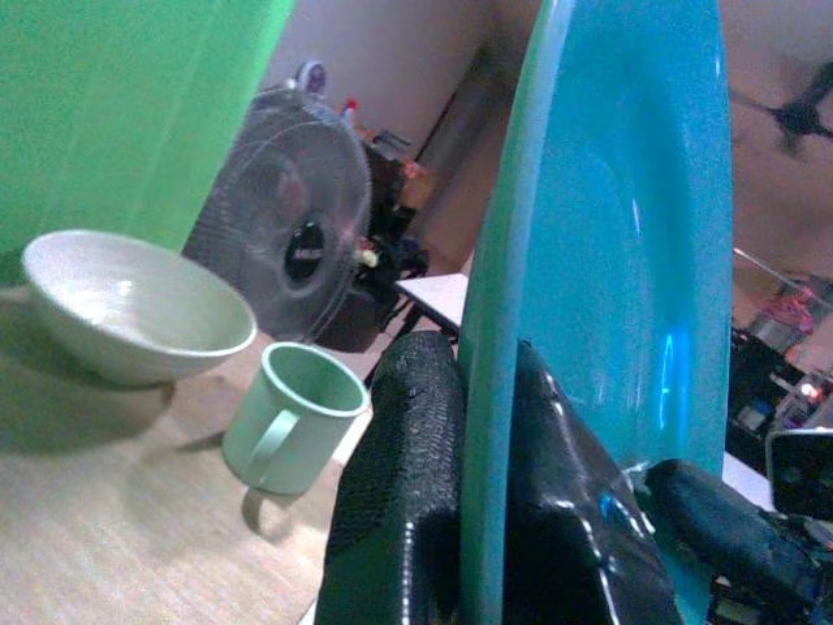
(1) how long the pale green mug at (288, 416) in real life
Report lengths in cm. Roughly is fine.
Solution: 11 centimeters
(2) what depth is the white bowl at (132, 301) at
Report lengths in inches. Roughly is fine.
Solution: 17 inches
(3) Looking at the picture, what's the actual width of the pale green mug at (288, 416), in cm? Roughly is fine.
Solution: 7 centimeters
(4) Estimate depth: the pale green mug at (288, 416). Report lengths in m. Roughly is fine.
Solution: 0.34 meters
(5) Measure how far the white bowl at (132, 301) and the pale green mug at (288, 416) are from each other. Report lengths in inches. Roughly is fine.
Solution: 7 inches
